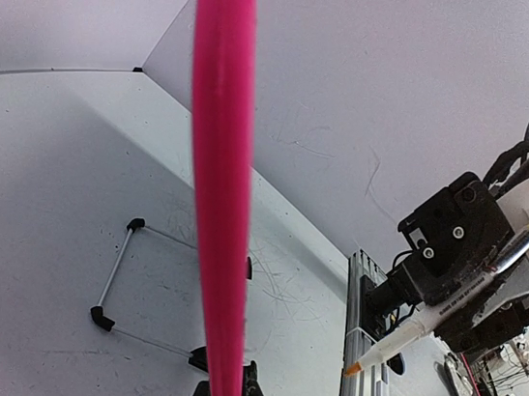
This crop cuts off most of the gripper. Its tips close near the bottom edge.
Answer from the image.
The white marker sits 76 mm from the gripper's fingertips.
